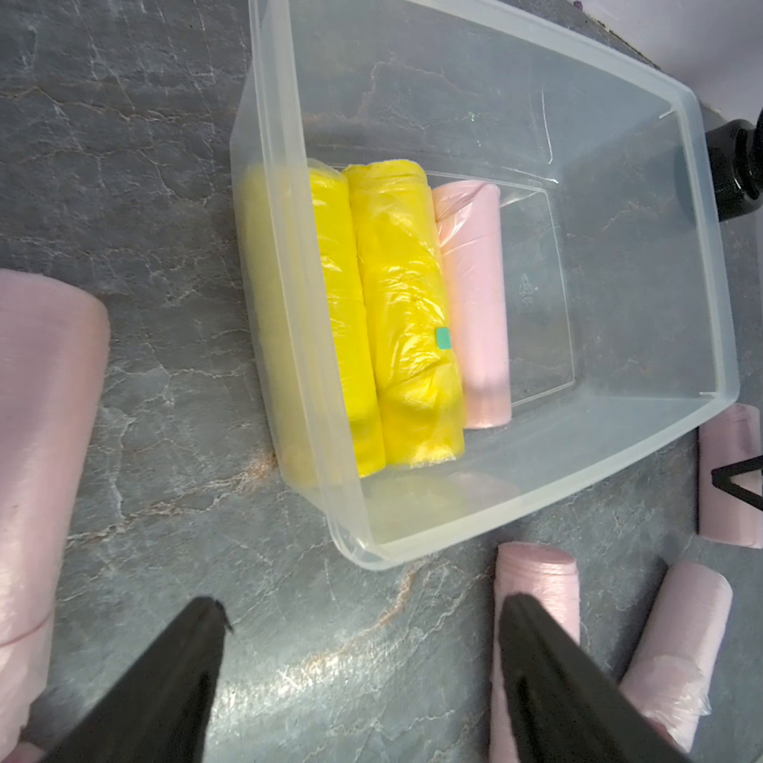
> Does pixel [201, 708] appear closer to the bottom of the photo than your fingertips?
yes
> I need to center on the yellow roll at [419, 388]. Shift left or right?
right
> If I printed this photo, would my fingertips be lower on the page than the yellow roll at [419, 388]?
yes
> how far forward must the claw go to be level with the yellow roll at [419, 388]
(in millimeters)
120 millimetres
